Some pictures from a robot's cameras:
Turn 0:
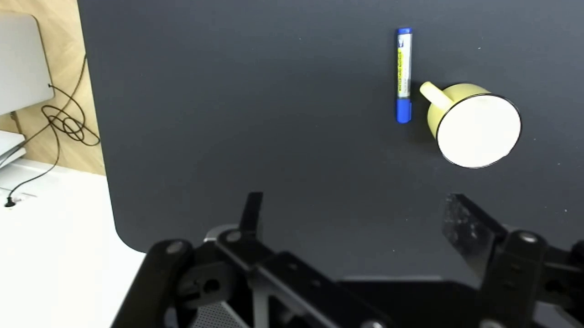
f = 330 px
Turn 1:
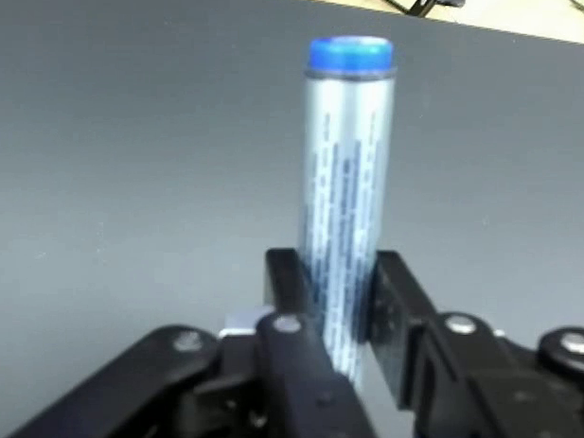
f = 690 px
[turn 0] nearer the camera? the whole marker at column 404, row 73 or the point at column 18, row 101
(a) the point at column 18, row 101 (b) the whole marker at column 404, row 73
b

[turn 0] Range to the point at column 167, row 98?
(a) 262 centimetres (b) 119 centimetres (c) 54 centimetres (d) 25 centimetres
c

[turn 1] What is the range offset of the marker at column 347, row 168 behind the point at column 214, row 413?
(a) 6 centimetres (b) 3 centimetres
b

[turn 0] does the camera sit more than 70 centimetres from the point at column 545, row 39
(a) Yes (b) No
b

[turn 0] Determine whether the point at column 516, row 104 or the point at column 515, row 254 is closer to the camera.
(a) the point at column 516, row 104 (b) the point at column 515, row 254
b

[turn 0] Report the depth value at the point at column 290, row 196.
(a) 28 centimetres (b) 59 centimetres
b

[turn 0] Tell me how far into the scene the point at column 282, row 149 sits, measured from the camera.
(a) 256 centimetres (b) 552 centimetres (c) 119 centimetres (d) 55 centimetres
d

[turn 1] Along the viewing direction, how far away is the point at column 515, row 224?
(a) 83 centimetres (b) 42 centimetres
b

